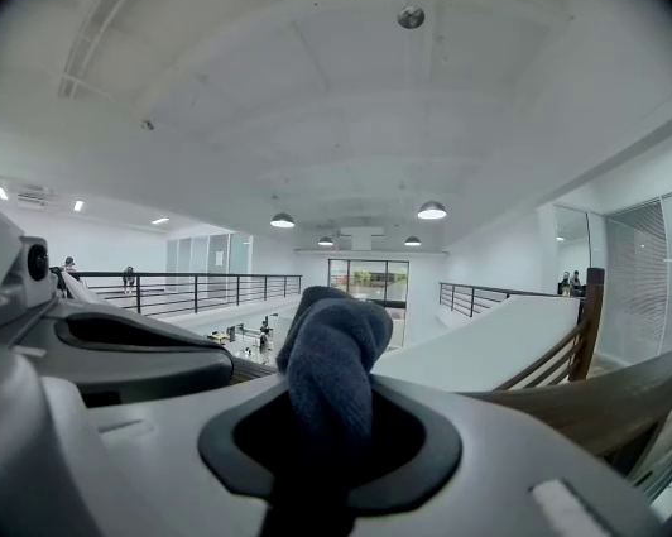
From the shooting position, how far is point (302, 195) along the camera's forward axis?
204.71 inches

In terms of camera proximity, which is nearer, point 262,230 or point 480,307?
point 480,307

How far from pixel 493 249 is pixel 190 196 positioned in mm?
6261

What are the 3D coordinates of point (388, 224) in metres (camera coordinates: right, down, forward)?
(1.899, -1.619, 6.783)

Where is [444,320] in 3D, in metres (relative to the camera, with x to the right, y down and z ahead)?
(3.719, 1.747, 5.932)

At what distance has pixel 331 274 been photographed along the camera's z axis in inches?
333.43

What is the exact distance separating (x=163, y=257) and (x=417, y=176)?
984.2 cm

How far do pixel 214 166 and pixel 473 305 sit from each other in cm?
654.2

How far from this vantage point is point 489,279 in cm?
342.6

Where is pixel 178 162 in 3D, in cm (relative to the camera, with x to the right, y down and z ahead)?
(-286.9, -199.3, 271.8)

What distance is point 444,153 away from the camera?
123.82 inches

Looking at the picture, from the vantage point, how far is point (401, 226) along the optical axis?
6870mm

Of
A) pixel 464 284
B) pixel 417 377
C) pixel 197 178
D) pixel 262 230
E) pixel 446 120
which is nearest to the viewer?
pixel 417 377

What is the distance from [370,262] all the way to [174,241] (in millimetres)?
8437

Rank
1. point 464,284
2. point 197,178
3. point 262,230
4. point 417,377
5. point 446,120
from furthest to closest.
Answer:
point 262,230 > point 464,284 > point 197,178 > point 446,120 > point 417,377

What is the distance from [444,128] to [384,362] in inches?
142.01

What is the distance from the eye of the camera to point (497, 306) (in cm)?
134.9

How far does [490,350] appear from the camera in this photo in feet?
4.190

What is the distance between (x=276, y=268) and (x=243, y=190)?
3263mm

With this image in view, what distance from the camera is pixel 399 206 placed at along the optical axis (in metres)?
5.427

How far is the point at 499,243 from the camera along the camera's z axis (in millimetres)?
3072

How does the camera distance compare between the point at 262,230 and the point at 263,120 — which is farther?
the point at 262,230

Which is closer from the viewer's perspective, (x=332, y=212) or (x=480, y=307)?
(x=480, y=307)
